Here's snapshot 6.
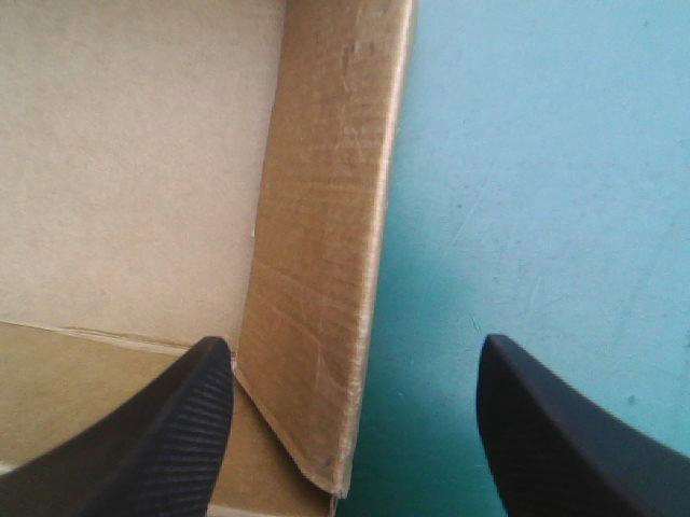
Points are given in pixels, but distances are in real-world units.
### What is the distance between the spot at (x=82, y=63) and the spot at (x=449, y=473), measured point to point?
25.5 cm

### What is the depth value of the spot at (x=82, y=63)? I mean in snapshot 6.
25.1 cm

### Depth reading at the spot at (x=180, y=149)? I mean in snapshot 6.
24.9 cm

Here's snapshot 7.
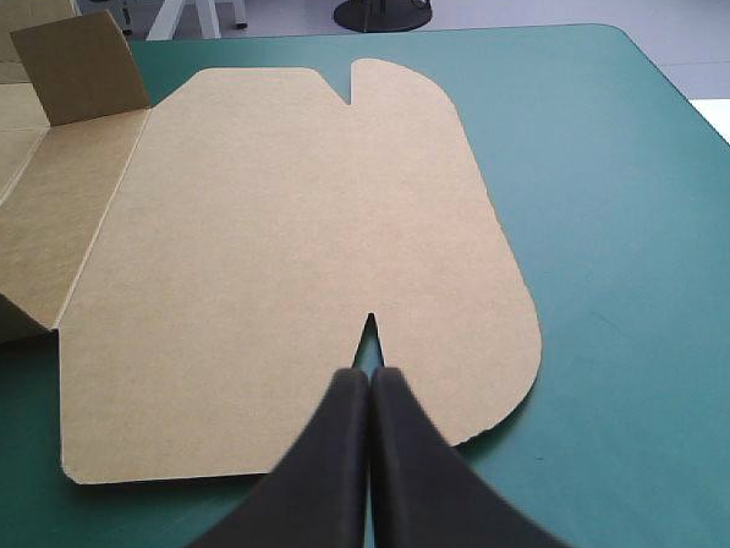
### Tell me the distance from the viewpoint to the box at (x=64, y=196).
45.0 cm

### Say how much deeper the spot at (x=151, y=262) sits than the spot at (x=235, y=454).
10.1 cm

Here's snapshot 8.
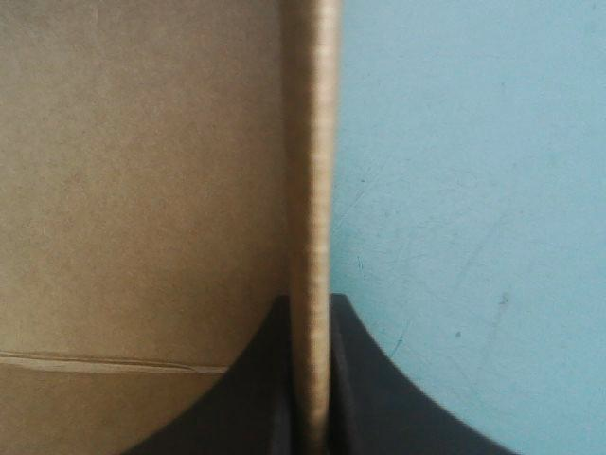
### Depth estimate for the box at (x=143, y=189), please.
16.0 cm

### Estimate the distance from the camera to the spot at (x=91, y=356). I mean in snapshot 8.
17.4 cm

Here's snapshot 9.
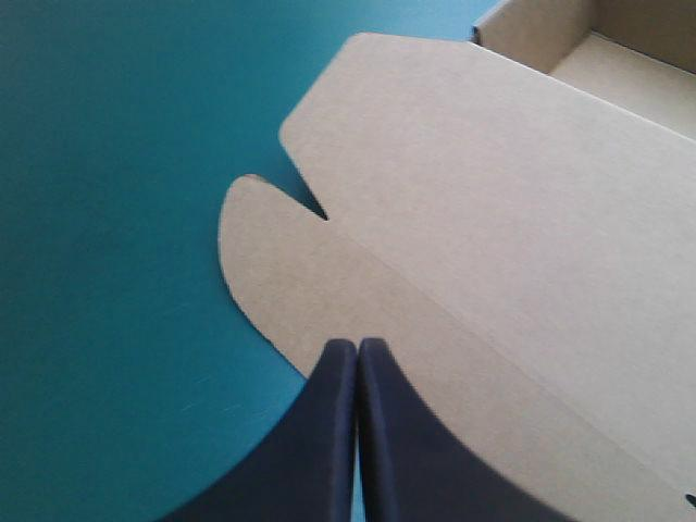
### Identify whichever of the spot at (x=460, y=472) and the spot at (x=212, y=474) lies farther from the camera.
the spot at (x=212, y=474)

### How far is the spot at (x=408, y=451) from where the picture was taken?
7.6 cm

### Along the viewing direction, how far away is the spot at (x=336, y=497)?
6.4 cm

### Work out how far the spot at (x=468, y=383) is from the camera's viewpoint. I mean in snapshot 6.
24.5 cm

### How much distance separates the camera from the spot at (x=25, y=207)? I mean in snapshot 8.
16.4 cm

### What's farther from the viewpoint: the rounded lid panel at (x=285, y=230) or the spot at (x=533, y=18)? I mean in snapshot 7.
the spot at (x=533, y=18)

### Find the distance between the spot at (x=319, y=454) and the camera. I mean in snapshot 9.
7.5 cm

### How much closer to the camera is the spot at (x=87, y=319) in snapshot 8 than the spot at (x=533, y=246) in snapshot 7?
24.5 cm

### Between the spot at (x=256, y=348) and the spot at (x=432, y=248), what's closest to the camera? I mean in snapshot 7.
the spot at (x=256, y=348)

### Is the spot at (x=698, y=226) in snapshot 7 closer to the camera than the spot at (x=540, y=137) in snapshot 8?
no

